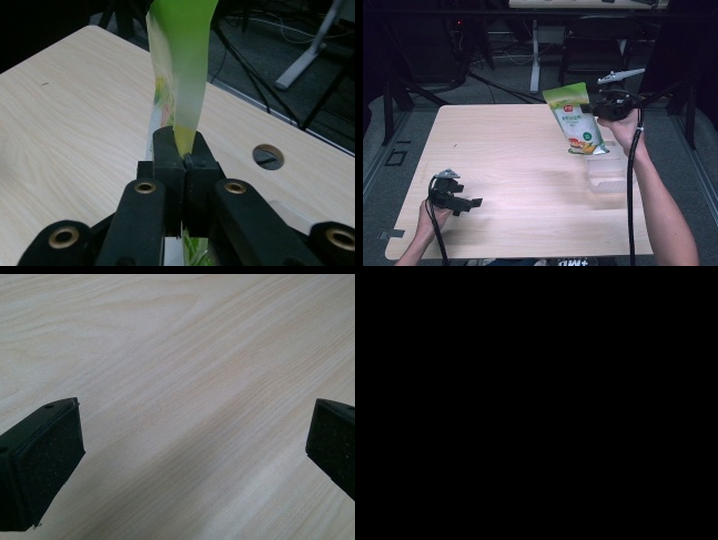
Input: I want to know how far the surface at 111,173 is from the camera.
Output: 39.8 cm
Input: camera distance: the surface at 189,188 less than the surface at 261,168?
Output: yes
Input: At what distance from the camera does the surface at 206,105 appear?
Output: 49.2 cm
